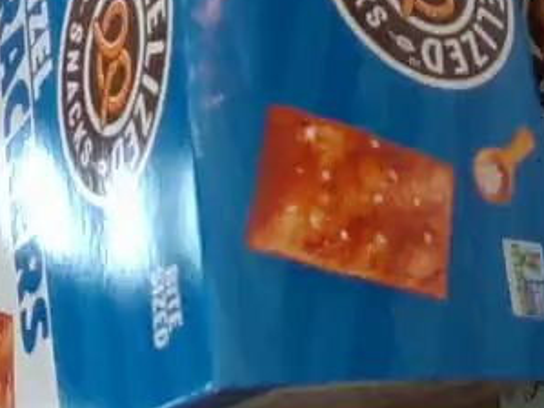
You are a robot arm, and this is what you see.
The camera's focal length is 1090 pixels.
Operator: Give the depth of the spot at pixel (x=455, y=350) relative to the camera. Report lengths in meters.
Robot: 0.172 m
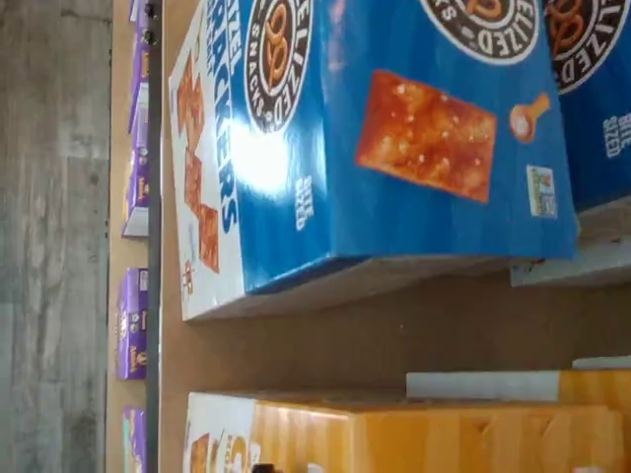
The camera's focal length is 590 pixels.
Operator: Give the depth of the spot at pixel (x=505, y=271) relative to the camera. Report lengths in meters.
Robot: 0.409 m
